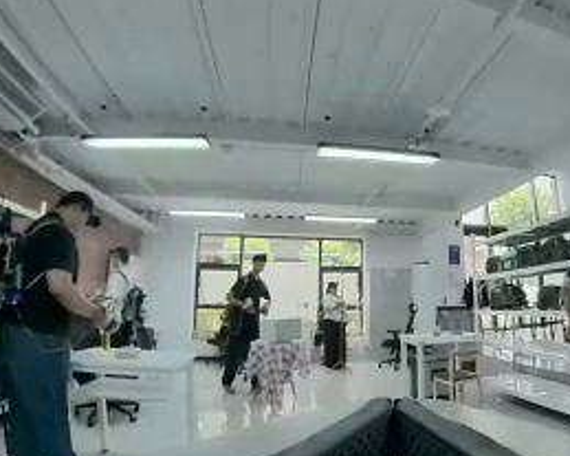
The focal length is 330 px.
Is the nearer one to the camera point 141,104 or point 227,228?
point 141,104

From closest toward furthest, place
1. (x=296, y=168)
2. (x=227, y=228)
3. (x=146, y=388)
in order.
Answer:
(x=146, y=388) < (x=296, y=168) < (x=227, y=228)

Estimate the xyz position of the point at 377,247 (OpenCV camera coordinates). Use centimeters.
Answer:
(143.7, 31.5, 507.8)

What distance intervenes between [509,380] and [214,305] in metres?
4.447

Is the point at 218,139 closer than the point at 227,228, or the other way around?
the point at 218,139

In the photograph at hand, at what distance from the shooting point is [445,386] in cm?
293.7

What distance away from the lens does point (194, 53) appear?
236.1 centimetres

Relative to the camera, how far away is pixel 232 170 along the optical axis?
4451mm

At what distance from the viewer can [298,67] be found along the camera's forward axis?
2.423m

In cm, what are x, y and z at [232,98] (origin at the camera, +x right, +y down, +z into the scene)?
(-49.2, -112.6, 289.7)

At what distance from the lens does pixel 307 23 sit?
1973 mm

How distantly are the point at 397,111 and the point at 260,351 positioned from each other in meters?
2.761

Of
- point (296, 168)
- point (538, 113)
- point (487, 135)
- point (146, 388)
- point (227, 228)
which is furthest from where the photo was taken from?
point (227, 228)

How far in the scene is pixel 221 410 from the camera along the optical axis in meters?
3.325

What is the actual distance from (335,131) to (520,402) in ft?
11.065

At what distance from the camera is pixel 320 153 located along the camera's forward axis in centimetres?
298.3

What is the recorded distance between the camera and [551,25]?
1.335 m

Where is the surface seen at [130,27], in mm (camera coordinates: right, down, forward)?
(-1106, -1326, 2100)

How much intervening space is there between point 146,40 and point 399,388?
14.146 feet

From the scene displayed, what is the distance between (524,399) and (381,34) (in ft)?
11.719

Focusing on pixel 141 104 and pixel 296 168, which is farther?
pixel 296 168

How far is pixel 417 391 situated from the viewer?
10.436 ft

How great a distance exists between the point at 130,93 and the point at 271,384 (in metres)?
3.044
